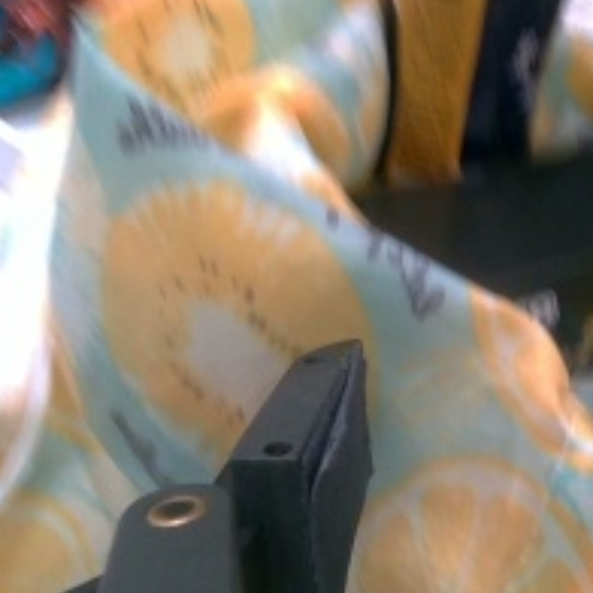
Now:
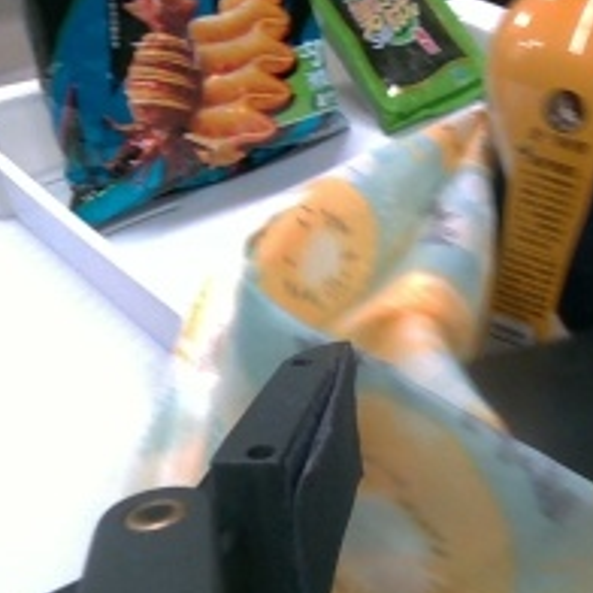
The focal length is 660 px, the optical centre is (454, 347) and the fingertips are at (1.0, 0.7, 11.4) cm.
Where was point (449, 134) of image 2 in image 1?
out of view
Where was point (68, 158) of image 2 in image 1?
out of view
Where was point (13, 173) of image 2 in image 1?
out of view
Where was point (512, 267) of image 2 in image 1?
[411, 112]
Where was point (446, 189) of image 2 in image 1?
[334, 17]
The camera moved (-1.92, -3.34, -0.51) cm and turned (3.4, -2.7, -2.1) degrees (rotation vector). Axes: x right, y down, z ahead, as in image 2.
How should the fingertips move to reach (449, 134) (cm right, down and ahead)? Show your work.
Match in image 1: out of view, so can't triangulate
Estimated depth ≈ 18.7 cm
Right of the camera = (x − centre x) × depth / focal length = (449 − 454) × 18.7 / 660 = -0.1 cm
Down from the camera = (y − centre y) × depth / focal length = (134 − 347) × 18.7 / 660 = -6.0 cm
From the fingertips = (right, down, depth) − fingertips = (-0.1, -6.0, 18.7) − (1.0, 0.7, 11.4) = (-1.1, -6.7, 7.3) cm
Would the fingertips close on that exact spot? no
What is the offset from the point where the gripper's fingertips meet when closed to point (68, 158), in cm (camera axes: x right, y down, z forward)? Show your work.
Match in image 1: out of view, so can't triangulate
Estimated depth ≈ 27.8 cm
Right of the camera ≈ -16.5 cm
Down from the camera ≈ -8.1 cm
From the fingertips = (right, down, depth) − fingertips = (-16.5, -8.1, 27.8) − (1.0, 0.7, 11.4) = (-17.5, -8.8, 16.4) cm
Would the fingertips close on that exact spot? no
